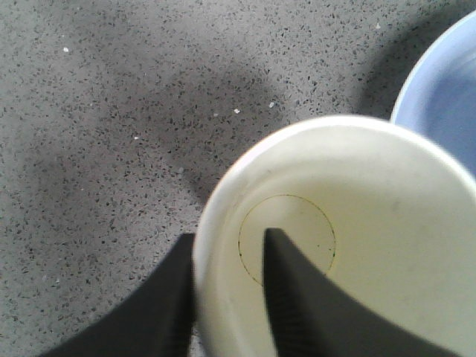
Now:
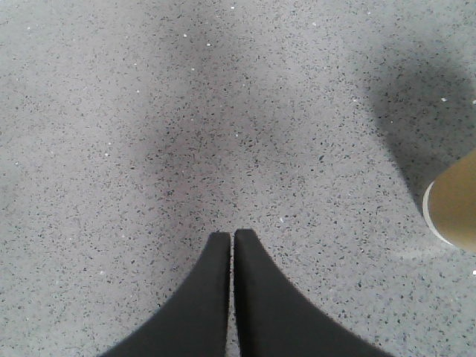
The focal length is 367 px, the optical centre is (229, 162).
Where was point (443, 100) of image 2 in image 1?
[236, 111]
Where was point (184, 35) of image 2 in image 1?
out of view
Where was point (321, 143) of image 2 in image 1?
[107, 204]
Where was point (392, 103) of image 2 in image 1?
[180, 131]
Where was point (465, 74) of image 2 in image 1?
[254, 73]
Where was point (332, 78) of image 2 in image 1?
[102, 115]
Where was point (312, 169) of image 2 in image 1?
[103, 242]
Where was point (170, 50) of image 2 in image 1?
out of view
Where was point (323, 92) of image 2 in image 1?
[95, 136]
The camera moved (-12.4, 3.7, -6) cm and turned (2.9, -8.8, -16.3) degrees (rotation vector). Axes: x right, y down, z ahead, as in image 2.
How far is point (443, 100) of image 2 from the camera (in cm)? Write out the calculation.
Same point in image 1: (236, 111)
Lens distortion: small
With the camera's turn undone = (236, 111) rotated by (-2.9, 8.8, 16.3) degrees = (304, 141)
Shift in x = 304 - 443 = -139 px
Pixels from centre = 304 - 229 = 75 px
Depth = (focal length * move right - pixels from centre * move ahead) / shift = (367 * (-12.4) - 75 * (-6)) / (-139) = (-4550.8 - (-450)) / (-139) = -4100.8 / (-139) = 29.5 cm
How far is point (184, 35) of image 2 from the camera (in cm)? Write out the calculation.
Same point in image 1: out of view, so can't triangulate
Depth ≈ 34.5 cm
